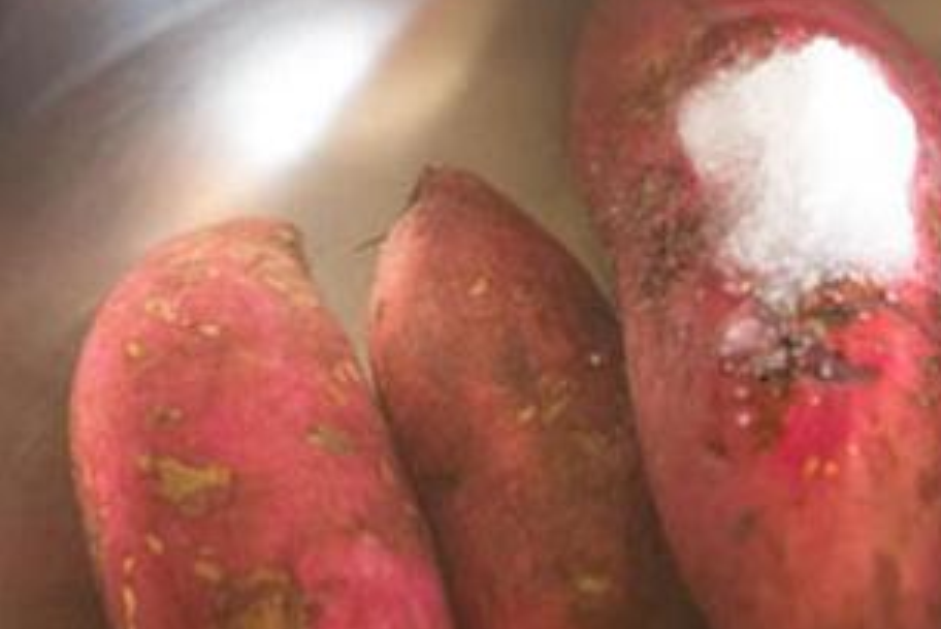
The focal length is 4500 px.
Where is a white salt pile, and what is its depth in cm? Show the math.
Position in the image: (806, 168)
Edges: (756, 60), (858, 277)
Span in pixels = sqrt((858 - 756)**2 + (277 - 60)**2) = 240 px
Real span ~ 3.6 cm
Depth = focal length * real span / span in pixels = 4500 * 3.6 / 240 = 67.5 cm
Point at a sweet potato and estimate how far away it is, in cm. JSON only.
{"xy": [793, 333], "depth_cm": 65.1}
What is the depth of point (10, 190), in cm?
74.2
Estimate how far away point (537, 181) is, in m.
0.738
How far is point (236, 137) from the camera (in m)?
0.756
